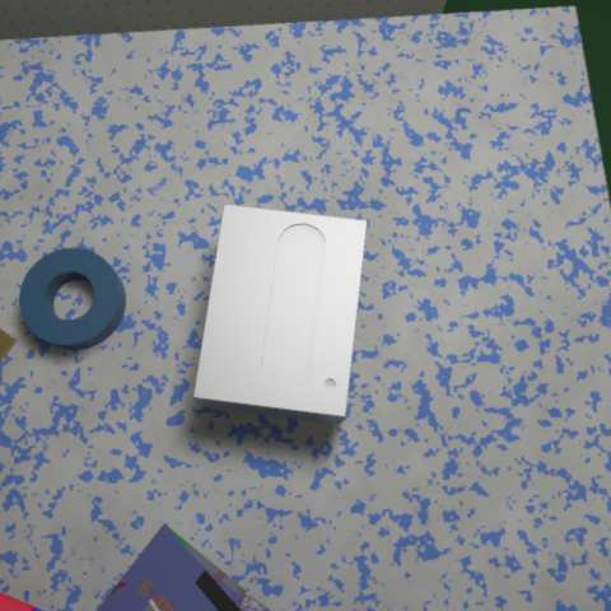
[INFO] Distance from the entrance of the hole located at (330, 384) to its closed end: 0.4 cm
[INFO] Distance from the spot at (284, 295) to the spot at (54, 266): 15.6 cm
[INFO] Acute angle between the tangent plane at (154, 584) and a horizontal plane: 43°
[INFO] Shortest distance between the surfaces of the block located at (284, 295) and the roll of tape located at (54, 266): 6.3 cm
